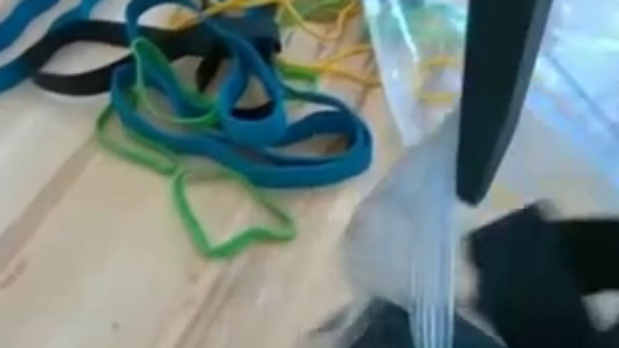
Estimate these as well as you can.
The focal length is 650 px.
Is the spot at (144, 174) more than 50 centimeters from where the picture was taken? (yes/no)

no

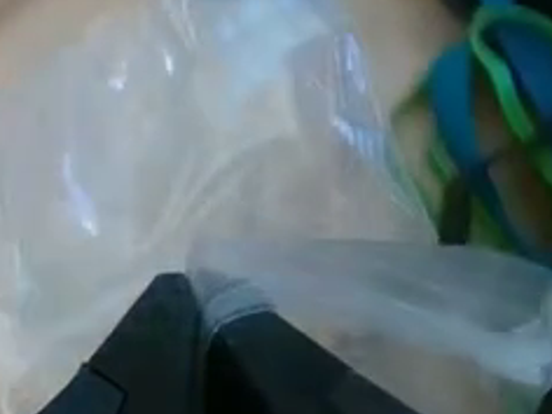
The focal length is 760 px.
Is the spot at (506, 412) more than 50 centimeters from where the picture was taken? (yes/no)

no

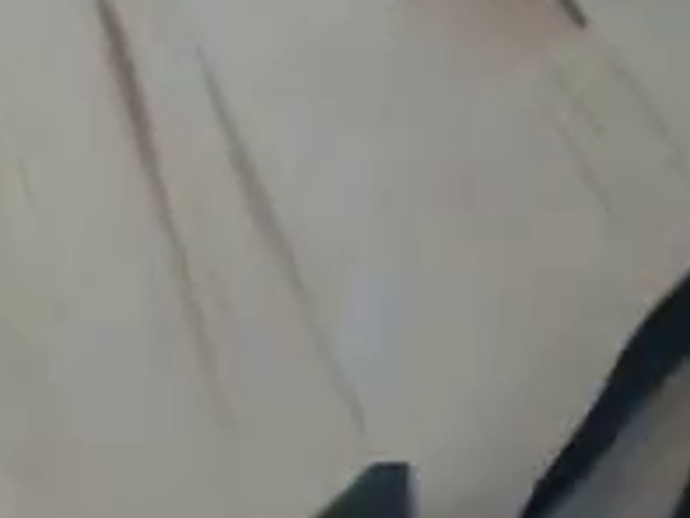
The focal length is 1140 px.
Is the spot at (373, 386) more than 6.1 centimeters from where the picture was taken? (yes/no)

yes

